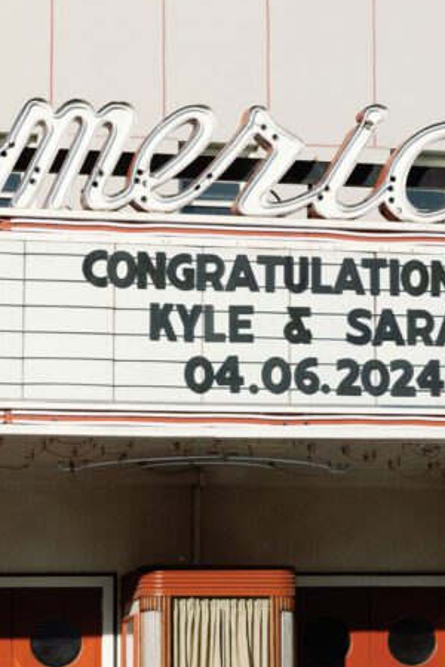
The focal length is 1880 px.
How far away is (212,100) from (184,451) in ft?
13.2

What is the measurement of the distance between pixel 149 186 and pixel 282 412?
204cm

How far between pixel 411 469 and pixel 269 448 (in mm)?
2159

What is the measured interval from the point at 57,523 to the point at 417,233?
548cm

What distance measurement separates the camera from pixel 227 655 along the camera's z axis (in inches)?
663

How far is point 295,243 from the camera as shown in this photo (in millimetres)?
14764

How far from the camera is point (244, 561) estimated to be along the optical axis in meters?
18.7

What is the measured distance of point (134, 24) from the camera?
1880cm

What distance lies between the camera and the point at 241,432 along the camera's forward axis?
570 inches

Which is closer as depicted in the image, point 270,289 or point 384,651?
point 270,289

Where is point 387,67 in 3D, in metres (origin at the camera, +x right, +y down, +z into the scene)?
(1.69, -2.73, 19.24)

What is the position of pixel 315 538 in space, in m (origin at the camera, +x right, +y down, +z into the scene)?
(0.93, 2.07, 18.93)

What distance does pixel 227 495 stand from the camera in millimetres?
18804

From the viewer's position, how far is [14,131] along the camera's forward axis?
14.4m

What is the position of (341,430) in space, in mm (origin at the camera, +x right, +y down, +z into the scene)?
(927, 754, 14583)

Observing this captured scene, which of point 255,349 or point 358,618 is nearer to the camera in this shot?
point 255,349

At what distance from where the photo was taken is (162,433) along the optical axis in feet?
47.3

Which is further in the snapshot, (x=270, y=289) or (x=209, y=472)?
(x=209, y=472)

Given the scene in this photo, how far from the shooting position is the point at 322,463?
17.2 m

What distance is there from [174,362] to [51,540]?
180 inches

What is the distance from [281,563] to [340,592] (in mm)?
738
